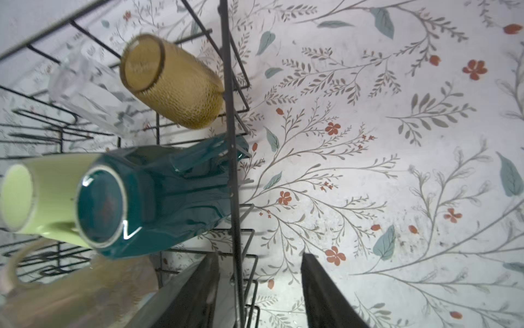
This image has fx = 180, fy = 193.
A grasp on the amber tumbler requires a jaw opening of about 6.0 cm.
